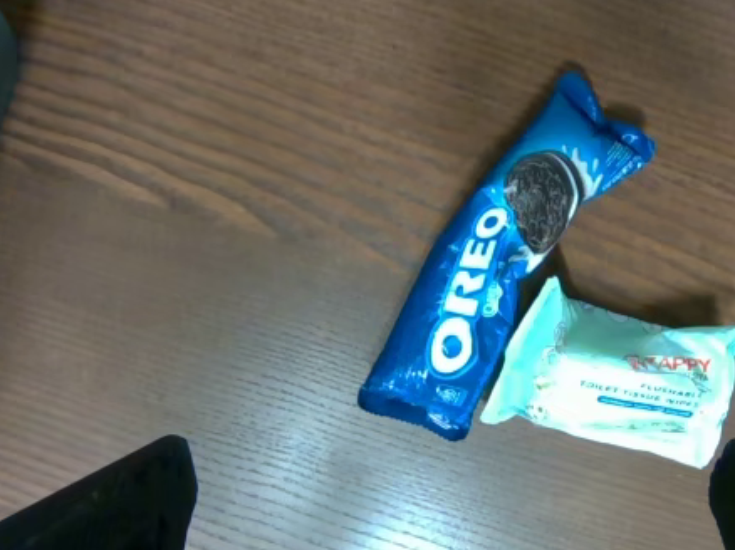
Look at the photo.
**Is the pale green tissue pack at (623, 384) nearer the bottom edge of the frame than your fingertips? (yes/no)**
No.

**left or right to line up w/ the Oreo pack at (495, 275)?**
Right for the Oreo pack at (495, 275).

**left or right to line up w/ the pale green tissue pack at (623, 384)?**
Right for the pale green tissue pack at (623, 384).

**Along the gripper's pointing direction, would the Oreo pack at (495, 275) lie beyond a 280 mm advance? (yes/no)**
No.

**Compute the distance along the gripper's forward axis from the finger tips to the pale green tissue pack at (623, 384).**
Roughly 14.2 cm ahead of the tips.

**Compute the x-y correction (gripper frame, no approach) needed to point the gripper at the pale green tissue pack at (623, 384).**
It's 8.3 cm right and 9.0 cm down.

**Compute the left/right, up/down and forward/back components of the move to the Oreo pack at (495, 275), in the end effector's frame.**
The gripper should go 2.2 cm right, 4.4 cm down and 16.8 cm forward.

